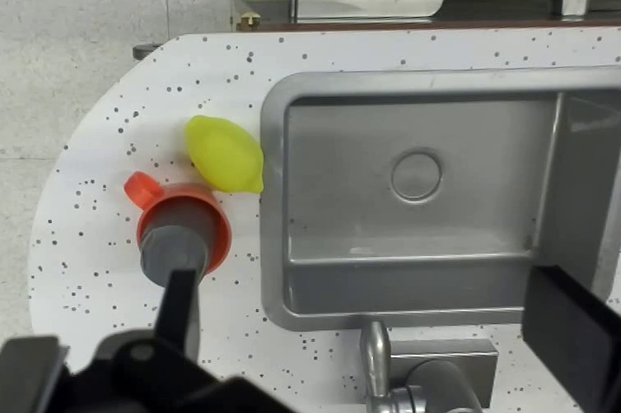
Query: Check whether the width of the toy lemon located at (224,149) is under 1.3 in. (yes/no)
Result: no
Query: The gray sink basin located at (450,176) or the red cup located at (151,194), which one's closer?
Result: red cup
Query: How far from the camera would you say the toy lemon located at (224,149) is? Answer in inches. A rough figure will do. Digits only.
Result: 14
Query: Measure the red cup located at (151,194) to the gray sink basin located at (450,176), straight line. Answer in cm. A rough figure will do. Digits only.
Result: 24
